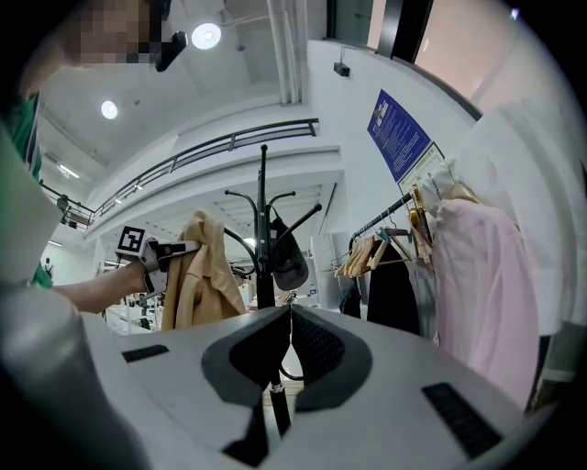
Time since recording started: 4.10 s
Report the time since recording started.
The time since recording started is 4.10 s.

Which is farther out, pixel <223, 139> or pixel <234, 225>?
That would be pixel <234, 225>.

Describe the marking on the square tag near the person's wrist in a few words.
Black-and-white square marker pattern

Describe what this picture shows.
A wide-angle view from a gripper shows a person's arm by a tan garment at a black coat stand, with a rail of hangers and clothes to the right in a bright, white-walled room.

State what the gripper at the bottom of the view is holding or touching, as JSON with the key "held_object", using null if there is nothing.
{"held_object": null}

